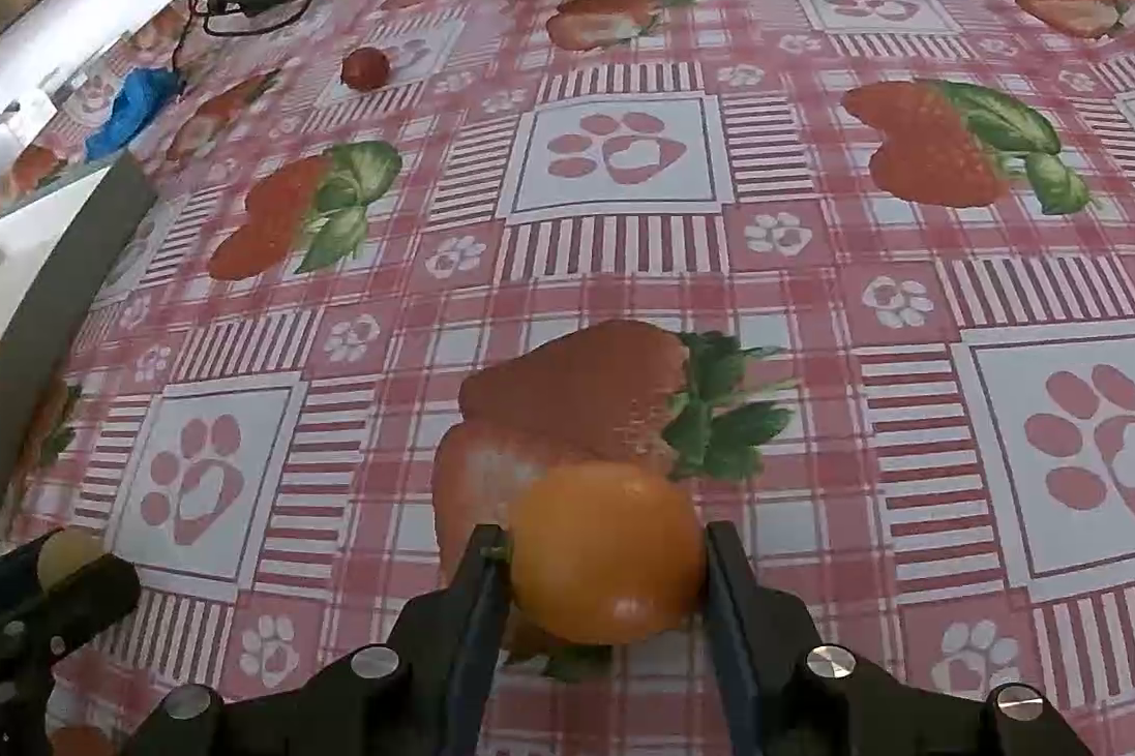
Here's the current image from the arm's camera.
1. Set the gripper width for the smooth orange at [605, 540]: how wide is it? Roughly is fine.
3 cm
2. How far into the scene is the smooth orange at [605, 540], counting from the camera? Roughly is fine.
10 cm
